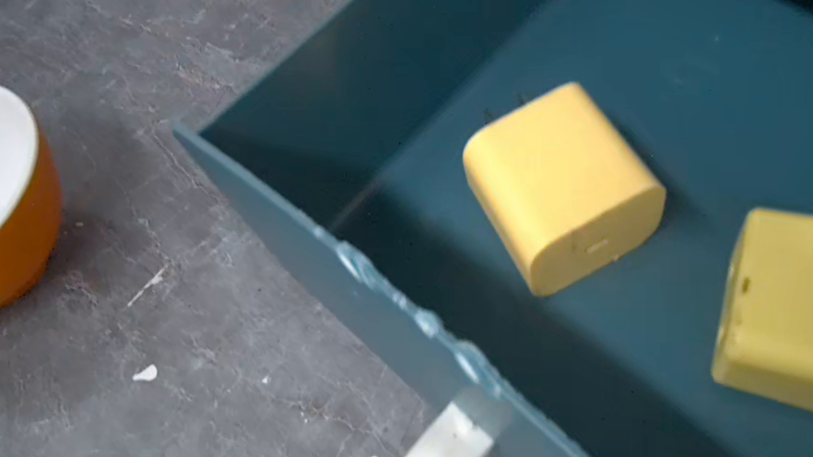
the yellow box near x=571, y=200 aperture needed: 4.1 cm
